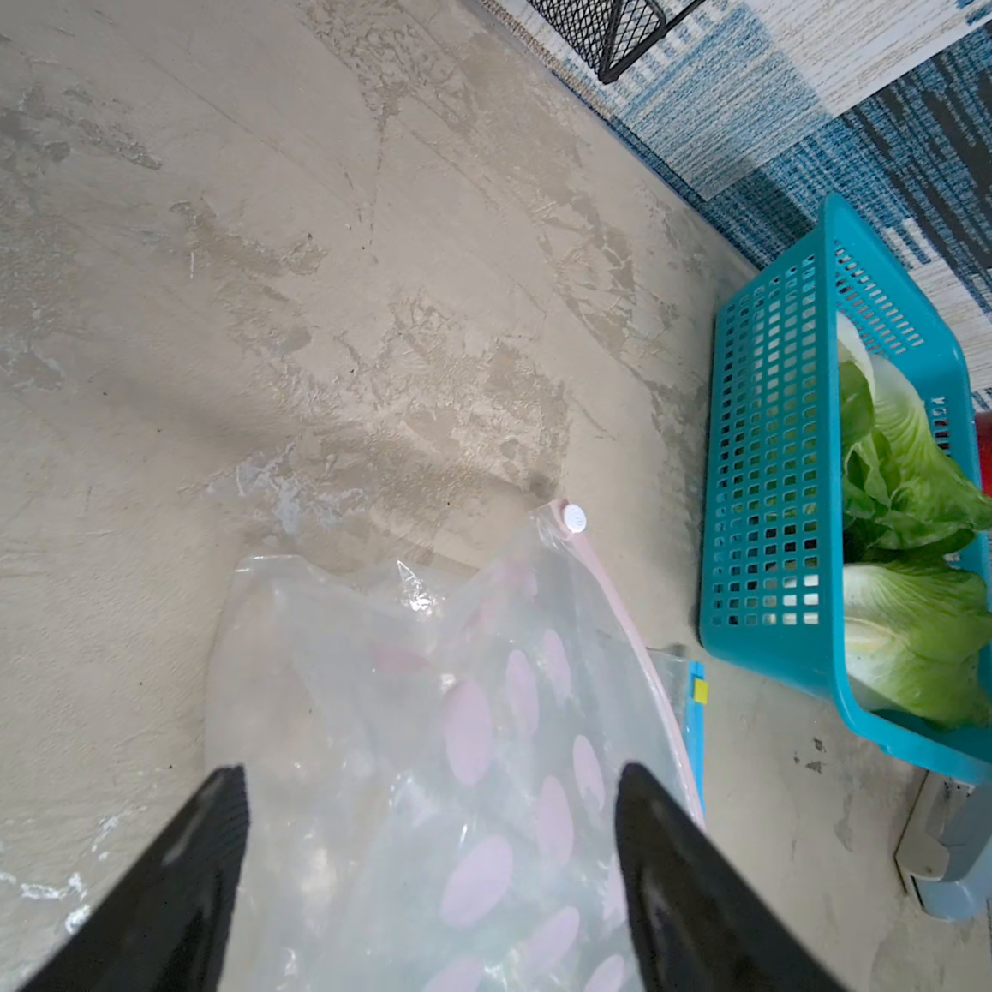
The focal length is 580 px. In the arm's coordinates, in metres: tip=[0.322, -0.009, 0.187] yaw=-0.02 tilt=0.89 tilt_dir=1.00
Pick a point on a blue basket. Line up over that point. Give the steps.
Blue basket: at (770, 582)
Spot straight below the gripper: (203, 690)
Error right in the picture ≈ 0.327 m
Error up in the picture ≈ 0.047 m
Picture right, in the arm's axes = (cos(yaw), sin(yaw)) = (cos(-0.02), sin(-0.02)) = (1.000, -0.020)
Picture up, in the arm's axes = (-sin(yaw), cos(yaw)) = (0.020, 1.000)
Move = error right × picture right + error up × picture up = 0.327 × (1.000, -0.020) + 0.047 × (0.020, 1.000) = (0.328, 0.040) m
Goal = tip + move = (0.322, -0.009) + (0.328, 0.040) = (0.650, 0.031) m
Length of the move = √(0.328² + 0.040²) = 0.330 m
Lined up before the move (within 0.02 m)? 0.330 ≥ 0.02, so no
